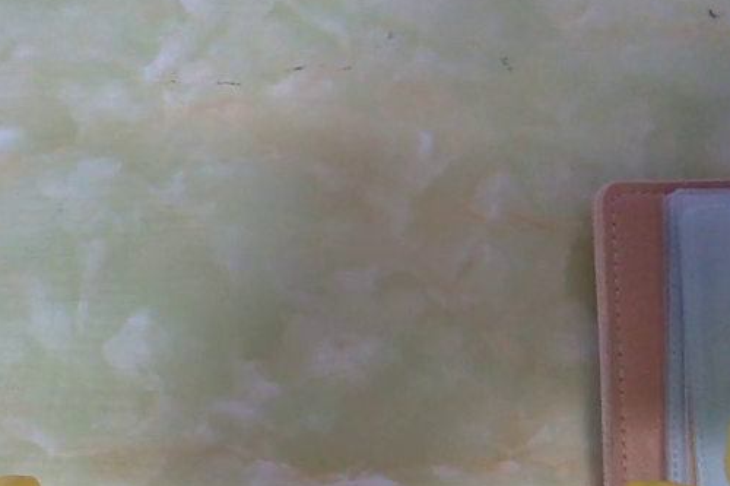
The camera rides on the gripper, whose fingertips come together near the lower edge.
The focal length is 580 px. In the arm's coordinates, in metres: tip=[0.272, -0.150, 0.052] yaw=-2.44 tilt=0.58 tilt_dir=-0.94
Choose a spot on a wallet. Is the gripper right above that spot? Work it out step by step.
Wallet: at (691, 257)
Going straight down, the gripper lands at: (322, 430)
Gap right in the picture: about 0.088 m
Gap up in the picture: about 0.042 m
Picture right, in the arm's axes = (cos(yaw), sin(yaw)) = (cos(-2.44), sin(-2.44)) = (-0.764, -0.645)
Picture up, in the arm's axes = (-sin(yaw), cos(yaw)) = (0.645, -0.764)
Move = gap right * picture right + gap up * picture up = 0.088 * (-0.764, -0.645) + 0.042 * (0.645, -0.764) = (-0.040, -0.089) m
Goal = tip + move = (0.272, -0.150) + (-0.040, -0.089) = (0.232, -0.239) m
Length of the move = sqrt((-0.040)^2 + (-0.089)^2) = 0.098 m
Lined up (within 0.02 m)? 0.098 >= 0.02, so no
